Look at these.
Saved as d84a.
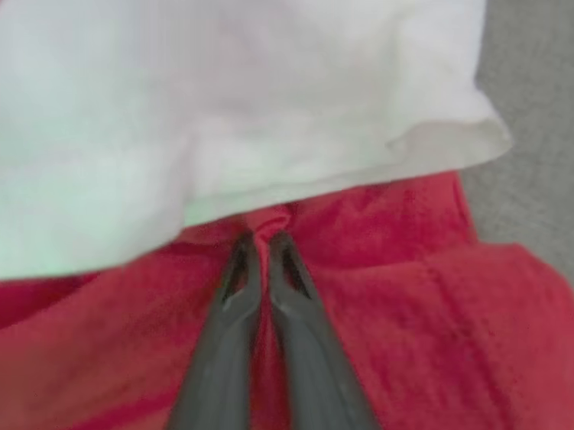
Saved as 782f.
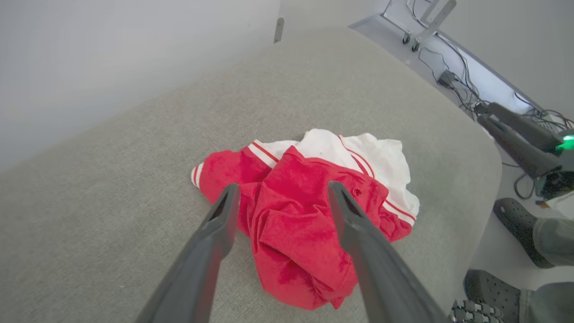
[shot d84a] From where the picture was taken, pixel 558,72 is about 12.6 cm away.
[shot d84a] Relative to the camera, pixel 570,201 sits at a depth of 11.7 cm.
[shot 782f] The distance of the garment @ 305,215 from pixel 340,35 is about 49.5 cm.
